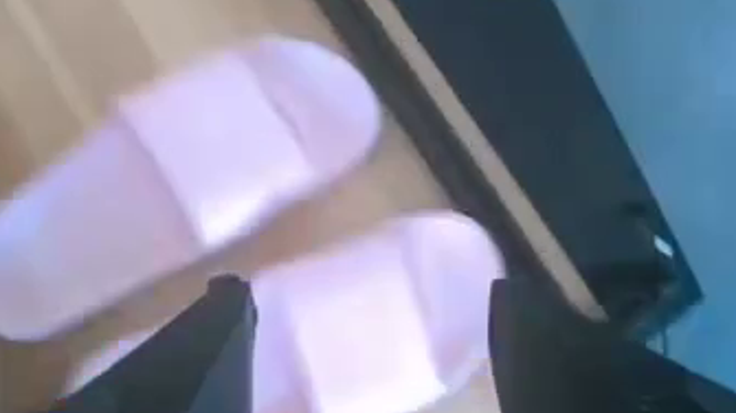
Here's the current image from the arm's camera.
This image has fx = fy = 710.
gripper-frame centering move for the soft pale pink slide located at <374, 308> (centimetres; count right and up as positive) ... (3.6, -12.8)
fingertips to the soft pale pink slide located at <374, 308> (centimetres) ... 27.6
